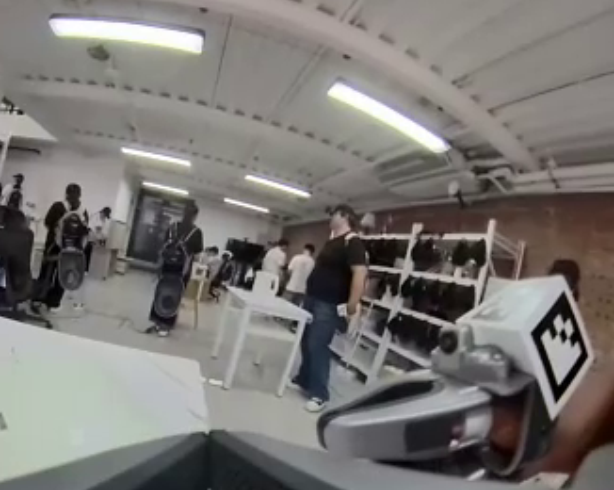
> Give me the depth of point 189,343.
~2.84 m
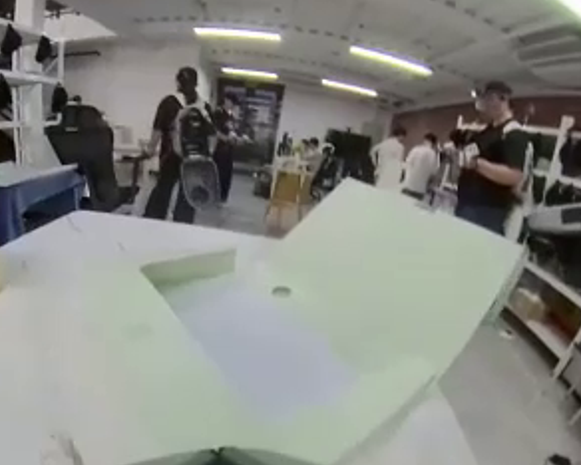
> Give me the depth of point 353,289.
~0.44 m
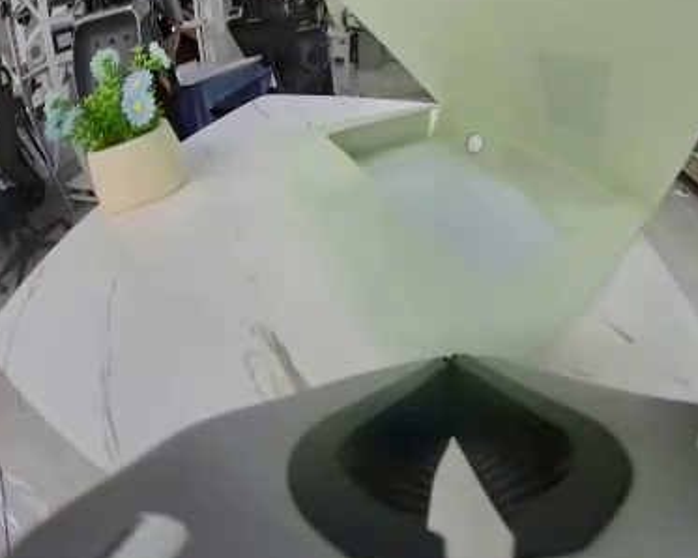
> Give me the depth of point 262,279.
~0.24 m
